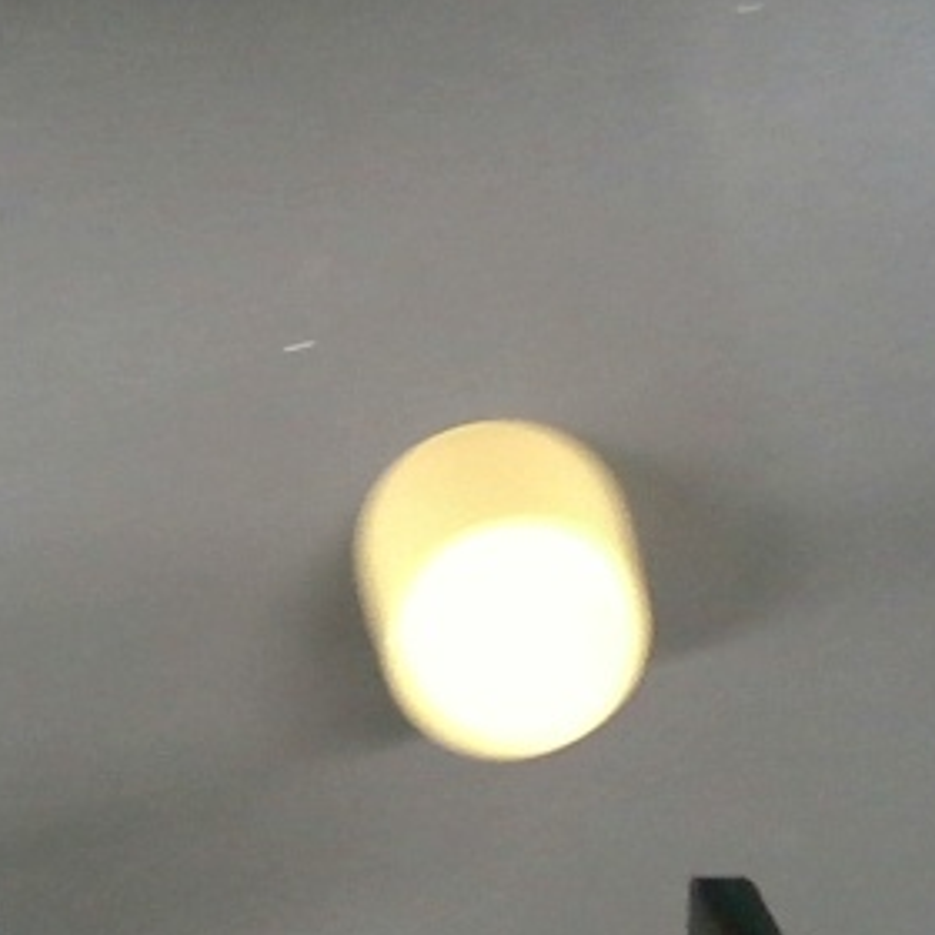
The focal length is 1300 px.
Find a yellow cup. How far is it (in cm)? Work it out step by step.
Location: (505, 606)
Edges: (368, 624), (637, 556)
Size in pixels = √((637 - 368)² + (624 - 556)²) = 277 px
Real size ≈ 6.7 cm
Depth = focal length × real size / size in pixels = 1300 × 6.7 / 277 = 31.4 cm
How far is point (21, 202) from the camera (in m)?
0.352
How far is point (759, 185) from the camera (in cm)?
35.7
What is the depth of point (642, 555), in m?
0.377
